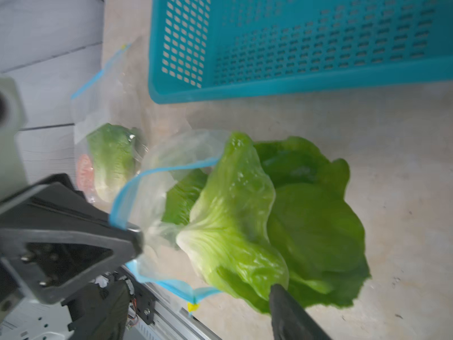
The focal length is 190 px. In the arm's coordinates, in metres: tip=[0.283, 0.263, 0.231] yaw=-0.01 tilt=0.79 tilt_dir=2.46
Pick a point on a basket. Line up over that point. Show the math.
Basket: at (227, 48)
Where the gripper would land: (227, 270)
Error right in the image ≈ -0.104 m
Error up in the image ≈ 0.253 m
Image right, in the arm's axes = (cos(yaw), sin(yaw)) = (cos(-0.01), sin(-0.01)) = (1.000, -0.010)
Image up, in the arm's axes = (-sin(yaw), cos(yaw)) = (0.010, 1.000)
Move = error right × image right + error up × image up = -0.104 × (1.000, -0.010) + 0.253 × (0.010, 1.000) = (-0.101, 0.254) m
Goal = tip + move = (0.283, 0.263) + (-0.101, 0.254) = (0.182, 0.517) m
Distance to move = √((-0.101)² + 0.254²) = 0.273 m
Lined up before moving (within 0.02 m)? 0.273 ≥ 0.02, so no
